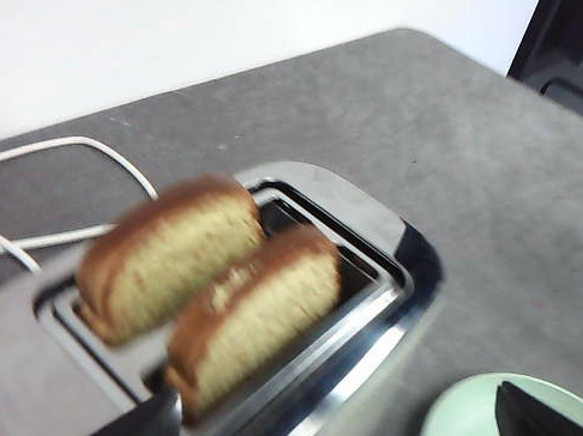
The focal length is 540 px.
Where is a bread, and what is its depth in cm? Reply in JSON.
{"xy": [164, 249], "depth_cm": 26.5}
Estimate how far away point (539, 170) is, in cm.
79.9
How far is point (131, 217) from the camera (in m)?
0.255
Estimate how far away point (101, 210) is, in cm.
56.0
